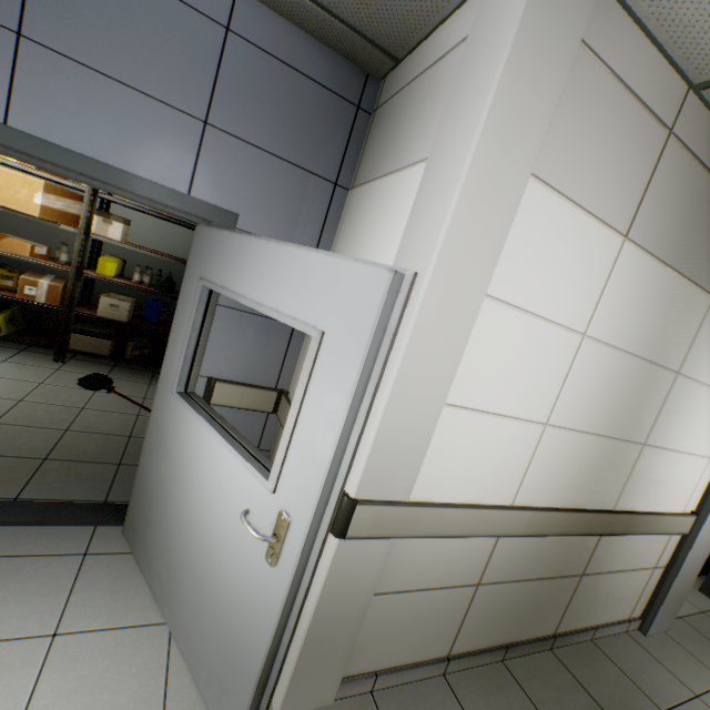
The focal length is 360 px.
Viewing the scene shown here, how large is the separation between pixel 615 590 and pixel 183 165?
4.21 meters

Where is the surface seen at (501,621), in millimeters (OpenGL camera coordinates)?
(924, -1676, -2230)

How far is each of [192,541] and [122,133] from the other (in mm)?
2138

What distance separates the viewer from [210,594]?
1628 millimetres

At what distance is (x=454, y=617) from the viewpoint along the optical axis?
2.02m

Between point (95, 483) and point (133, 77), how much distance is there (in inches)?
106

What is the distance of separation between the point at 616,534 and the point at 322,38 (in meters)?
3.63

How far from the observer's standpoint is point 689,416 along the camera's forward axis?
2.46 meters

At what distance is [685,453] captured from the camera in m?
2.57

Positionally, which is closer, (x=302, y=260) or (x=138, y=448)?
(x=302, y=260)

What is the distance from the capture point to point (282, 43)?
2.03 meters

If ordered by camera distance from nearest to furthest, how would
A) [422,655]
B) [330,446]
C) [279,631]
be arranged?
[330,446]
[279,631]
[422,655]

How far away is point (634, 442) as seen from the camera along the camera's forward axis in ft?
7.43

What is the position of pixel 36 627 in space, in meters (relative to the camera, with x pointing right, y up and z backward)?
(-1.51, -1.29, -1.68)

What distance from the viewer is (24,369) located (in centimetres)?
407

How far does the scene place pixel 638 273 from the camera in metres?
1.84

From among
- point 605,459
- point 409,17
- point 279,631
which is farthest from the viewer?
point 605,459

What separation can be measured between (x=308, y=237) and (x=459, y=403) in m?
1.49

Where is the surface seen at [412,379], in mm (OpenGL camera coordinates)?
(229, -100, -1425)

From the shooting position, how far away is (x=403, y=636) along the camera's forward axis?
74.4 inches

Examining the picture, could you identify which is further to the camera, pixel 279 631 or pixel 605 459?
pixel 605 459

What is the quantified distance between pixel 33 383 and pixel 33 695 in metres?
3.40

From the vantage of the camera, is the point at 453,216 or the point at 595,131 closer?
the point at 453,216
